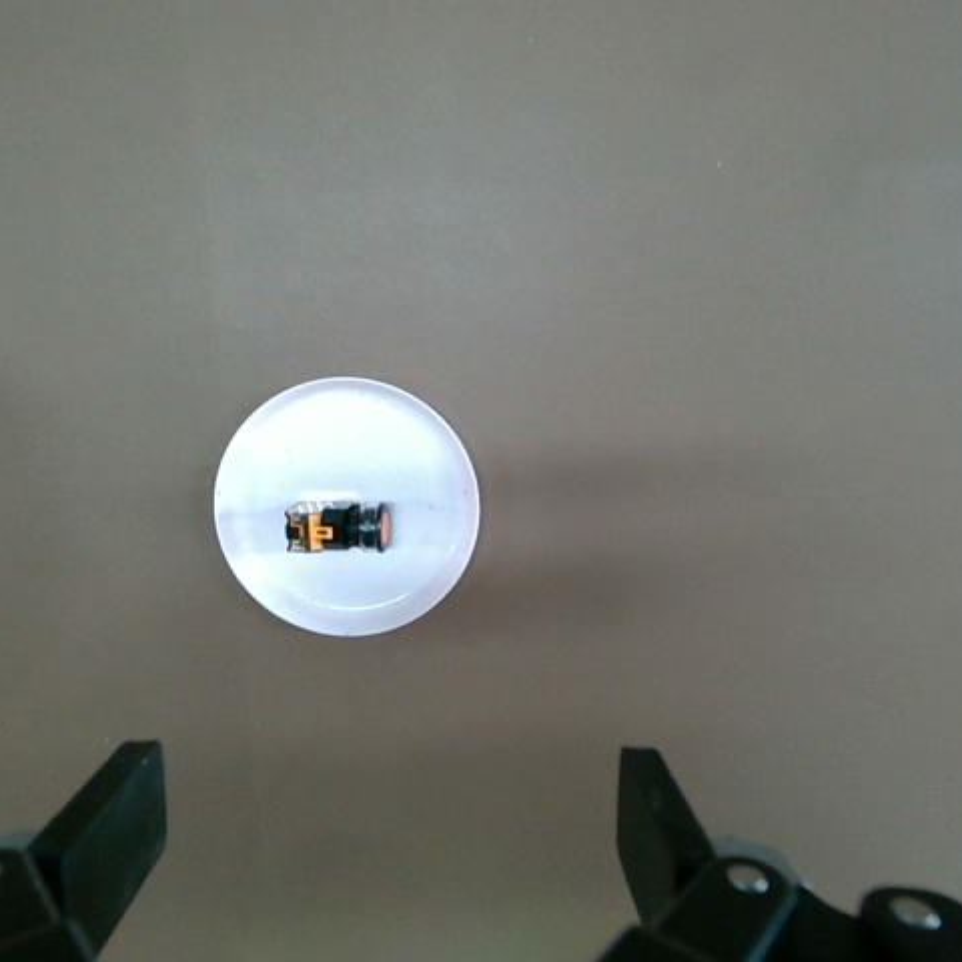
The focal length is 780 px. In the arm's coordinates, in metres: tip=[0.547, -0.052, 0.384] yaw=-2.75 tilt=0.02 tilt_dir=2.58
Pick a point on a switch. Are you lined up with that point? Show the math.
Switch: at (339, 528)
Where the gripper would land: (423, 495)
Gap right in the image: about -0.056 m
Gap up in the image: about -0.016 m
Image right, in the arm's axes = (cos(yaw), sin(yaw)) = (cos(-2.75), sin(-2.75)) = (-0.924, -0.382)
Image up, in the arm's axes = (-sin(yaw), cos(yaw)) = (0.382, -0.924)
Move = gap right * image right + gap up * image up = -0.056 * (-0.924, -0.382) + (-0.016) * (0.382, -0.924) = (0.046, 0.036) m
Target = tip + move = (0.547, -0.052) + (0.046, 0.036) = (0.593, -0.016) m
Distance to move = sqrt(0.046^2 + 0.036^2) = 0.058 m
Lined up (within 0.02 m)? 0.058 >= 0.02, so no
